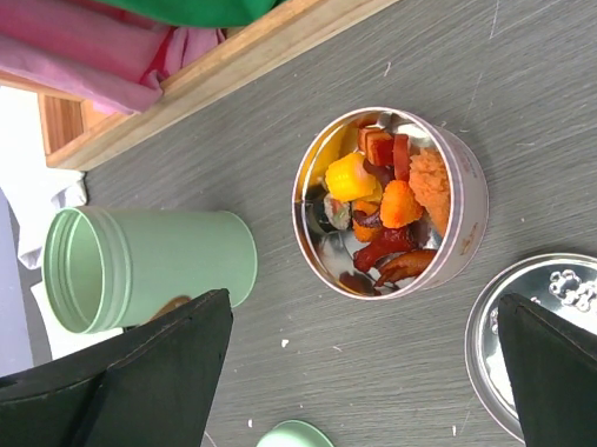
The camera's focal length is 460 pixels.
If the tin lid at <583, 288> and the round pale green lid at <293, 446> swapped places, on which side of the round pale green lid at <293, 446> would the tin lid at <583, 288> then be in the image, left or right?
(A) left (B) right
A

If the image were flipped so that left becomes right, which side of the tin lid at <583, 288> would the round pale green lid at <293, 446> be on, right or left?
(A) left (B) right
B

